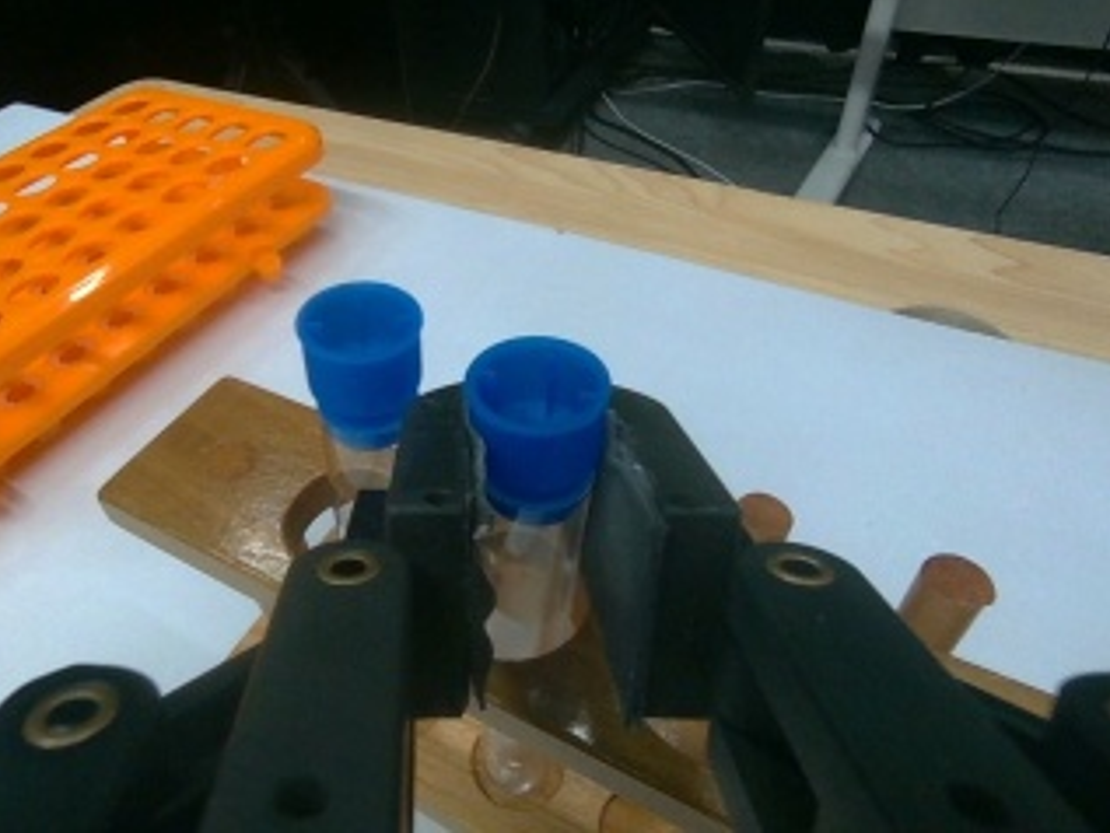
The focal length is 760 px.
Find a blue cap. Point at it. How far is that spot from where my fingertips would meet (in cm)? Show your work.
Where the fingertips would meet: pixel (513, 470), depth ≈ 11.2 cm
Blue cap: pixel (358, 320), depth ≈ 8.6 cm
Ahead = object depth − fingertip depth = 8.6 − 11.2 = -2.6 cm
Right of the fingertips ≈ -2.0 cm
Down from the fingertips ≈ -1.9 cm
Straight-line distance = √(ahead² + right² + down²) = √((-2.6)² + (-2.0)² + (-1.9)²) = 3.8 cm
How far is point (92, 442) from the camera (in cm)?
26.6
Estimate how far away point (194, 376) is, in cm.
28.5
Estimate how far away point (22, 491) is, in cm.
25.3
